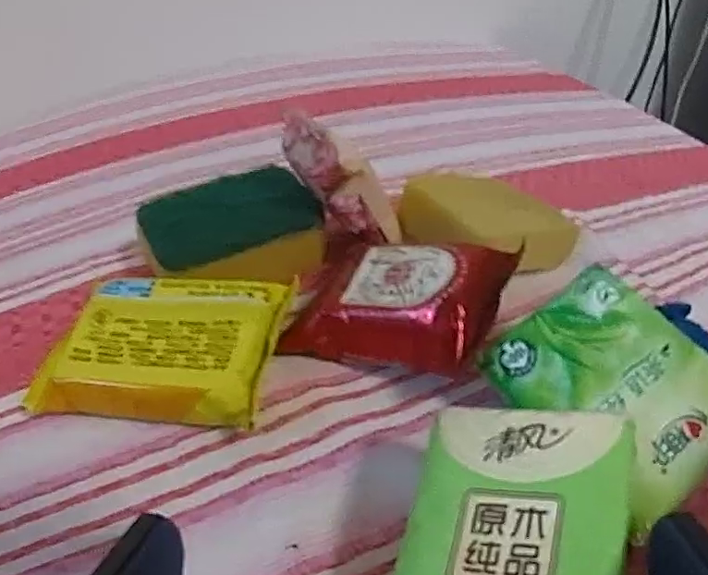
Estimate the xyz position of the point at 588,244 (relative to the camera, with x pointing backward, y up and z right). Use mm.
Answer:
(-261, 23, 113)

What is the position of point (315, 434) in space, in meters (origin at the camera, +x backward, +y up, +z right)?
(-0.168, -0.044, -0.012)

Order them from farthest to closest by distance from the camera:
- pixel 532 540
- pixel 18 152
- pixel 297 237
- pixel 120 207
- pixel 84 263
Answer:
pixel 18 152 > pixel 120 207 > pixel 84 263 > pixel 297 237 > pixel 532 540

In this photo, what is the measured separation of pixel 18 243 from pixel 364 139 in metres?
0.207

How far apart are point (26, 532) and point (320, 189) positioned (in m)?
0.150

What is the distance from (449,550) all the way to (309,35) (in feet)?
1.588

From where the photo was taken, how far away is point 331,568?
5.24 inches

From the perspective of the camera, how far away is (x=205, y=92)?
1.347 ft

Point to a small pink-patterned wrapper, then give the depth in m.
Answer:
(324, 170), 0.195 m

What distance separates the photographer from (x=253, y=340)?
0.554 feet

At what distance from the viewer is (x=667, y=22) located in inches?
26.93

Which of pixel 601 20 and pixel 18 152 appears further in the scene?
pixel 601 20

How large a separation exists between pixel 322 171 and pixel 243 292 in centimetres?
5.0

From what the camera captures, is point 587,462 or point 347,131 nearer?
point 587,462

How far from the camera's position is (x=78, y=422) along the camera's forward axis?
0.549 feet

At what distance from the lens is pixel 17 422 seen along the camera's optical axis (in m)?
0.166

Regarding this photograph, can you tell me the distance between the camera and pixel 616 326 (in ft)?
0.502

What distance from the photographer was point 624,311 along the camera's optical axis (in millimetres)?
156
